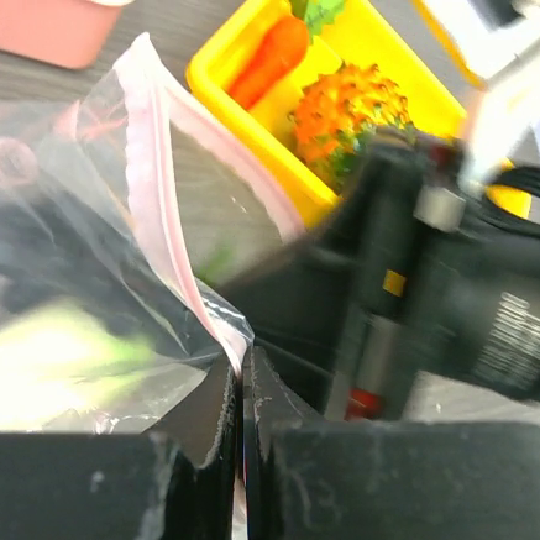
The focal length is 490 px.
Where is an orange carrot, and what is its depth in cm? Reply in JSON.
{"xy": [283, 48], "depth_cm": 44.0}
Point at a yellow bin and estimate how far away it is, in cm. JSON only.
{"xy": [360, 37], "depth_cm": 50.5}
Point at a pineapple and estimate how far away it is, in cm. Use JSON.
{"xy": [351, 101], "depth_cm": 38.0}
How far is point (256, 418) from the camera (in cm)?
9.1
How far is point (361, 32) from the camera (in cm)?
50.1
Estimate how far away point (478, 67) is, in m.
0.127
